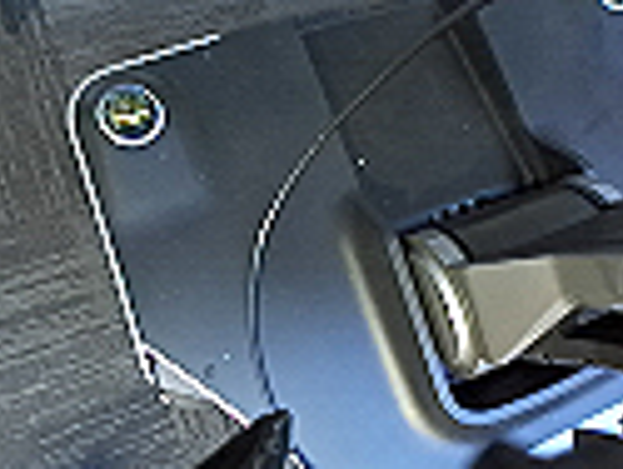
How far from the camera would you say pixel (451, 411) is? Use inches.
14.8 in

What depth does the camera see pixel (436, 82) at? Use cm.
49.9 cm

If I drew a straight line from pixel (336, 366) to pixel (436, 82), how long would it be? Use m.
0.329 m

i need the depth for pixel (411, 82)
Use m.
0.496 m

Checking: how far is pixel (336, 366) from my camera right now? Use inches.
15.5 in

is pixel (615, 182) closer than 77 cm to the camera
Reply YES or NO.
YES

